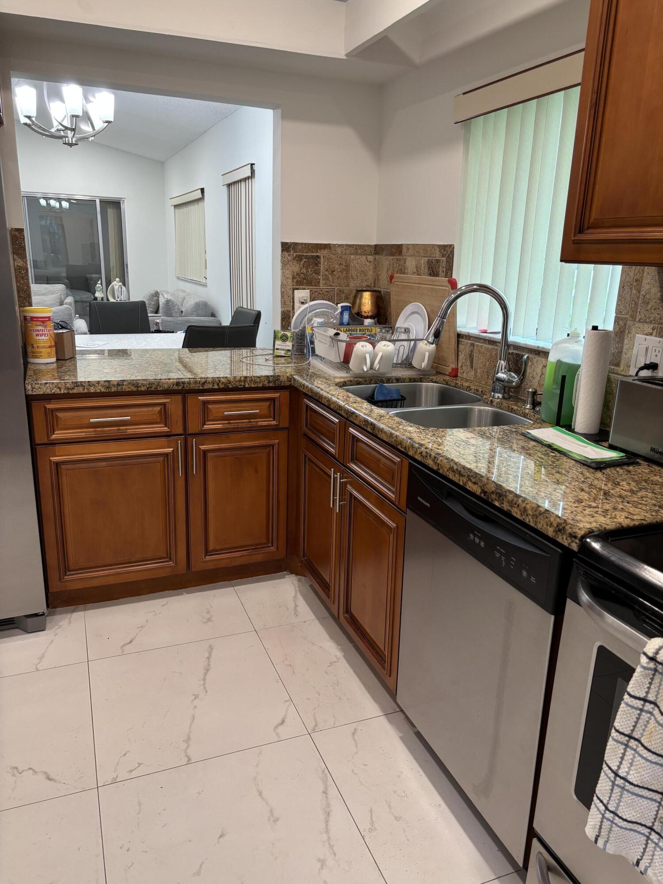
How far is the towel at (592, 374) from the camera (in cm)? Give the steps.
Edges: (598, 328), (582, 434)
Real size ≈ 29.9 cm
Apparent size = √((598 − 582)² + (434 − 328)²) = 107 px
Focal length ≈ 660 px
Distance from the camera = focal length × real size ÷ apparent size = 660 × 29.9 ÷ 107 = 184.4 cm
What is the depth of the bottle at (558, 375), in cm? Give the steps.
Edges: (575, 329), (560, 425)
Real size ≈ 29.7 cm
Apparent size = √((575 − 560)² + (425 − 329)²) = 97 px
Distance from the camera = focal length × real size ÷ apparent size = 660 × 29.7 ÷ 97 = 202.1 cm
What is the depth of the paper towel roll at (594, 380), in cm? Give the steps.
Edges: (598, 329), (582, 434)
Real size ≈ 29.9 cm
Apparent size = √((598 − 582)² + (434 − 329)²) = 106 px
Distance from the camera = focal length × real size ÷ apparent size = 660 × 29.9 ÷ 106 = 186.2 cm
